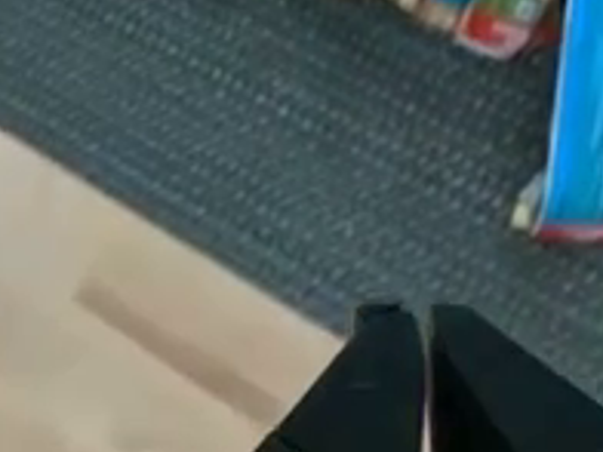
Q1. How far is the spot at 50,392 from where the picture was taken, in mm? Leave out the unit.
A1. 399

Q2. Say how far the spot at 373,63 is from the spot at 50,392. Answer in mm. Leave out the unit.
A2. 179

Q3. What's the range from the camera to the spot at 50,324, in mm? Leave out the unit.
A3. 401

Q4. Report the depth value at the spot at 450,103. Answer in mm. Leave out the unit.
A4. 358

